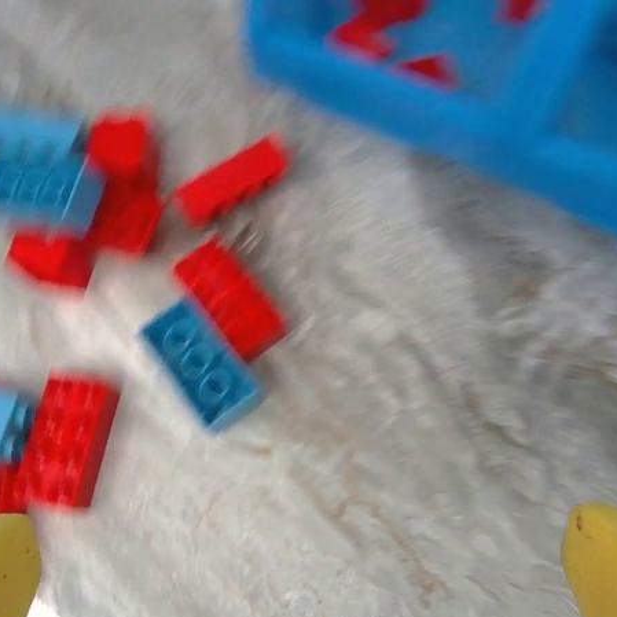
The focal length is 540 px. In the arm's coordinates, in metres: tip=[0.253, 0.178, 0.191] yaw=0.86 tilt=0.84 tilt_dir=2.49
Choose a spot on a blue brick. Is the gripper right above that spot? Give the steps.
Blue brick: pixel (217, 384)
Spot straight below the gripper: (326, 546)
Error right in the picture: about -0.050 m
Error up in the picture: about 0.075 m
Picture right, in the arm's axes = (cos(yaw), sin(yaw)) = (cos(0.86), sin(0.86)) = (0.652, 0.758)
Picture up, in the arm's axes = (-sin(yaw), cos(yaw)) = (-0.758, 0.652)
Move = error right * picture right + error up * picture up = -0.050 * (0.652, 0.758) + 0.075 * (-0.758, 0.652) = (-0.089, 0.011) m
Target = tip + move = (0.253, 0.178) + (-0.089, 0.011) = (0.164, 0.189) m
Distance to move = sqrt((-0.089)^2 + 0.011^2) = 0.090 m
Lined up (within 0.02 m)? 0.090 >= 0.02, so no
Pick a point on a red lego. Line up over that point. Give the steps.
Red lego: pixel (230, 184)
Spot straight below the gripper: (326, 546)
Error right in the picture: about -0.044 m
Error up in the picture: about 0.180 m
Picture right, in the arm's axes = (cos(yaw), sin(yaw)) = (cos(0.86), sin(0.86)) = (0.652, 0.758)
Picture up, in the arm's axes = (-sin(yaw), cos(yaw)) = (-0.758, 0.652)
Move = error right * picture right + error up * picture up = -0.044 * (0.652, 0.758) + 0.180 * (-0.758, 0.652) = (-0.165, 0.084) m
Target = tip + move = (0.253, 0.178) + (-0.165, 0.084) = (0.088, 0.262) m
Distance to move = sqrt((-0.165)^2 + 0.084^2) = 0.185 m
Lined up already (within 0.02 m)? 0.185 >= 0.02, so no
